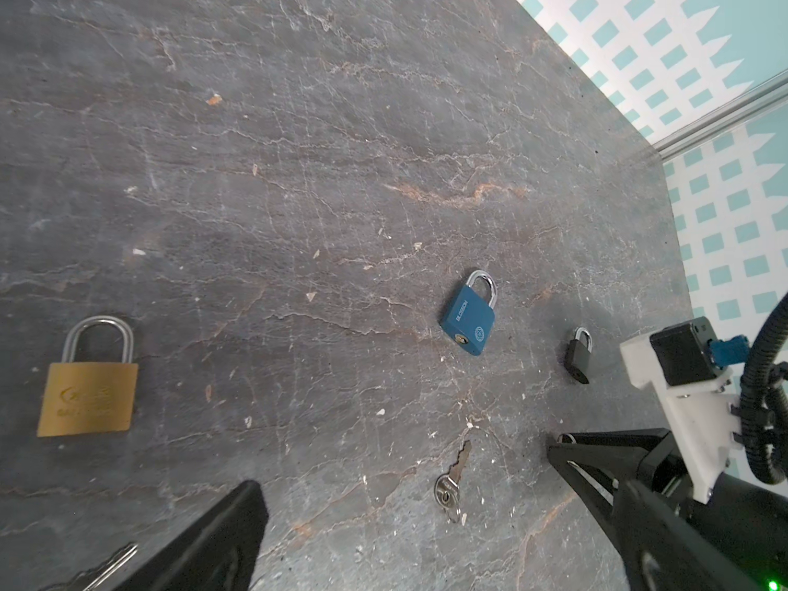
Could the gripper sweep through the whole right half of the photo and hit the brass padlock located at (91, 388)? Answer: No
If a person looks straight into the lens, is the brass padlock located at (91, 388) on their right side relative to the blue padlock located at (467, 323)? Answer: Yes
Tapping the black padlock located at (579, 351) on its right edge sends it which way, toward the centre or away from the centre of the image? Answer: Toward the centre
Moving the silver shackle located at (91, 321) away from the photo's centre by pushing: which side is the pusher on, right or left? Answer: Right
